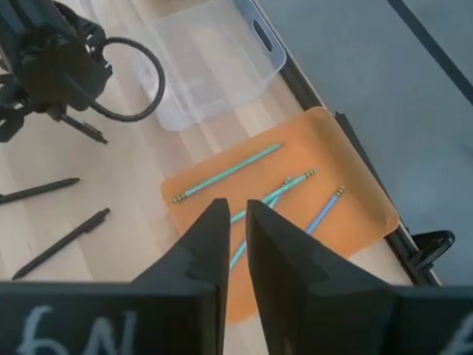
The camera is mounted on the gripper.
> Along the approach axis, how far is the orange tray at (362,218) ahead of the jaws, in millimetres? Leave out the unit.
314
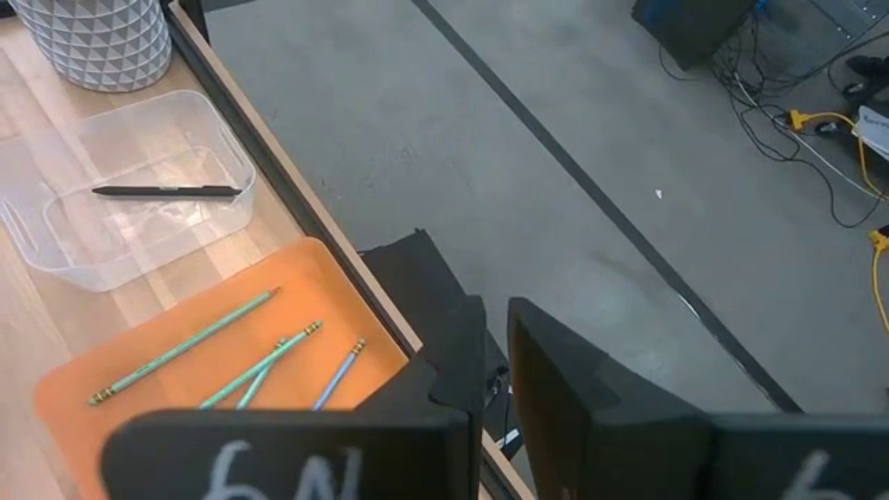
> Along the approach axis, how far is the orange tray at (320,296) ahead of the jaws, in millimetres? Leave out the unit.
340
